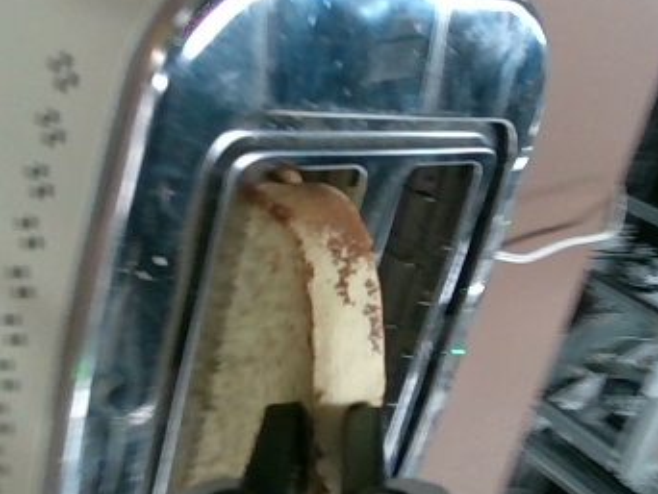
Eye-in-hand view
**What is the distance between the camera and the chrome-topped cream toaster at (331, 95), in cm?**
About 17.1 centimeters.

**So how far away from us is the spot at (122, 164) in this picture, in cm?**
About 15.1 centimeters.

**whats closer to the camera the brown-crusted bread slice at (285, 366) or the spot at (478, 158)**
The brown-crusted bread slice at (285, 366).

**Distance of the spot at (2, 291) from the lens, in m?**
About 0.193 meters.

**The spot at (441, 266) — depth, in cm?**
About 24.8 centimeters.

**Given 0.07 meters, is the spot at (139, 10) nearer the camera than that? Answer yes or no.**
No.

